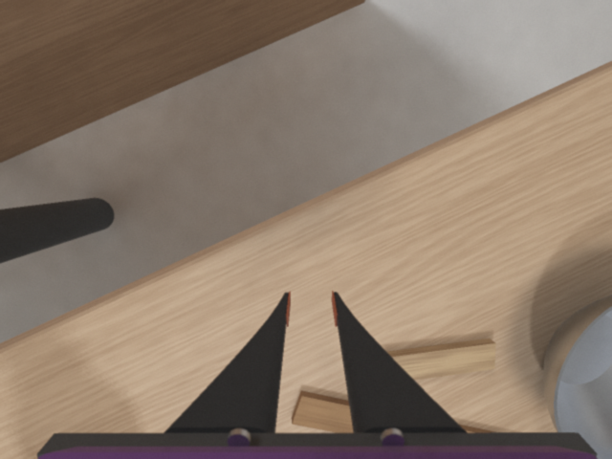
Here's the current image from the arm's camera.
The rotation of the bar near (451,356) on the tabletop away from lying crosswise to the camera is 4 deg.
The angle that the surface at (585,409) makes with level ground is 43 deg.
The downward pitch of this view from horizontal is 78 deg.
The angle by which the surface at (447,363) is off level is 0 deg.
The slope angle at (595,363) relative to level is 0 deg.
